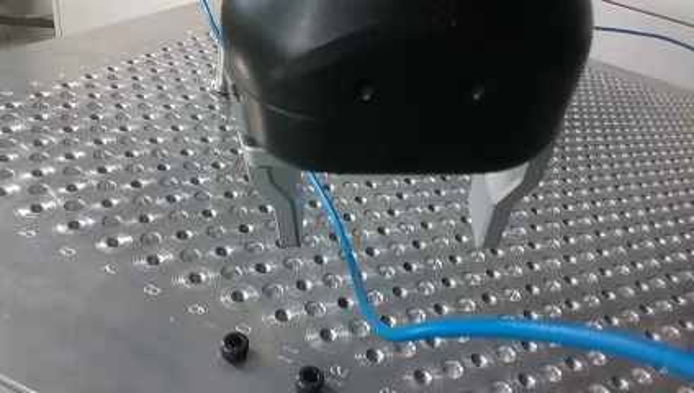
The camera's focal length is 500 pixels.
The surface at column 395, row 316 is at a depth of 21.5cm.
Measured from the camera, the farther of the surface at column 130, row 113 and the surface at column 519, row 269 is the surface at column 130, row 113.
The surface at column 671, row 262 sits 30.1cm from the camera.
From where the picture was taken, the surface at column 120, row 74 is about 34.3cm away.
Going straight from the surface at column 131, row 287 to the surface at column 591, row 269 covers 23.4cm.
